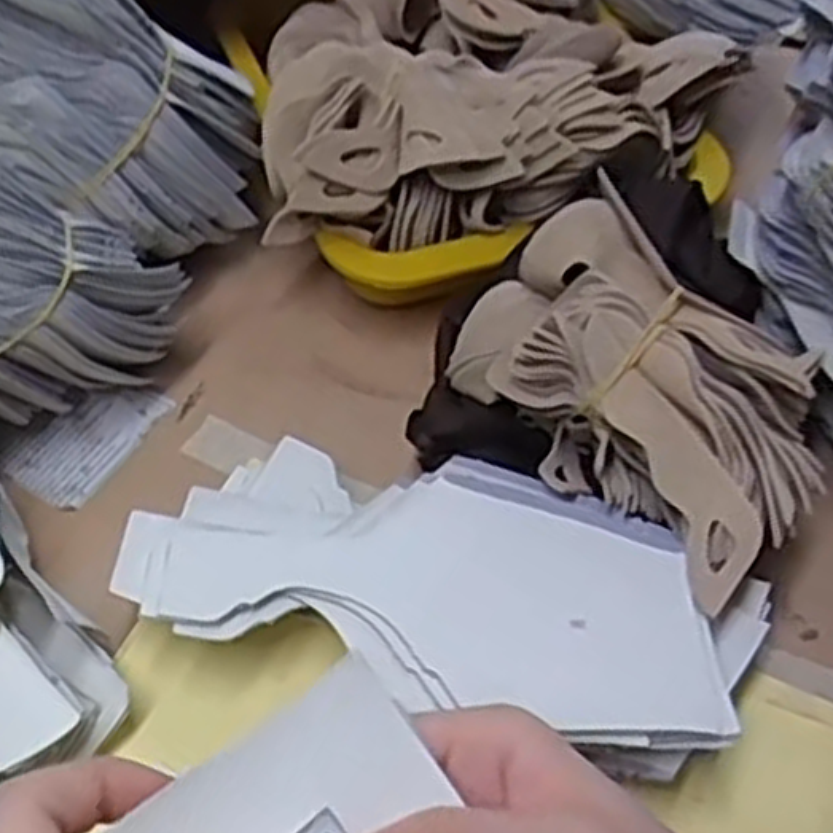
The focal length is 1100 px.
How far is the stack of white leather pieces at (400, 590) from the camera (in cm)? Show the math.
Endpoints: (128, 519), (740, 724)
True size ≈ 24.4 cm
Size in pixels = √((740 - 128)² + (724 - 519)²) = 645 px
Distance = focal length × true size / size in pixels = 1100 × 24.4 / 645 = 41.6 cm
